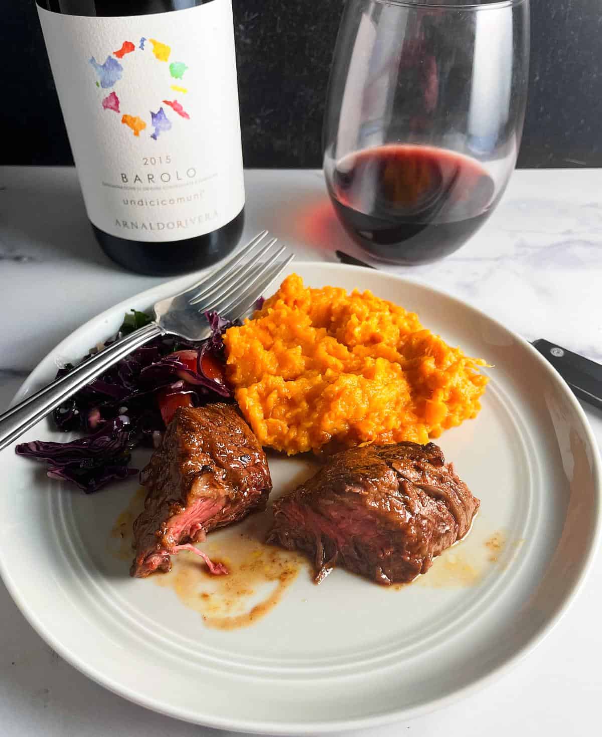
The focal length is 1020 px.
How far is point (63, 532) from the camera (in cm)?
39.3
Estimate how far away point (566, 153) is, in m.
0.653
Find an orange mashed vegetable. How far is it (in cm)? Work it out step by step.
Position in the image: (345, 372)
Edges: (226, 353), (482, 391)
Apparent span = sqrt((482 - 226)^2 + (391 - 353)^2) = 259 px
Physical span ≈ 11.0 cm
Depth = focal length * physical span / apparent span = 1020 * 11.0 / 259 = 43.3 cm
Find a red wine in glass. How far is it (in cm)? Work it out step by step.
Position in the image: (411, 200)
Edges: (331, 197), (495, 203)
Apparent span = sqrt((495 - 331)^2 + (203 - 197)^2) = 164 px
Physical span ≈ 8.2 cm
Depth = focal length * physical span / apparent span = 1020 * 8.2 / 164 = 51.0 cm
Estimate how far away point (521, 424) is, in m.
0.440
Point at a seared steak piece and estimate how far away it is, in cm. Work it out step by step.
Position in the image: (377, 511)
Edges: (270, 531), (478, 499)
Apparent span = sqrt((478 - 270)^2 + (531 - 499)^2) = 210 px
Physical span ≈ 7.9 cm
Depth = focal length * physical span / apparent span = 1020 * 7.9 / 210 = 38.4 cm
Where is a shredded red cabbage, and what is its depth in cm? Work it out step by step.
Position in the image: (128, 405)
Edges: (48, 472), (227, 322)
Apparent span = sqrt((227 - 48)^2 + (472 - 322)^2) = 234 px
Physical span ≈ 10.1 cm
Depth = focal length * physical span / apparent span = 1020 * 10.1 / 234 = 44.0 cm
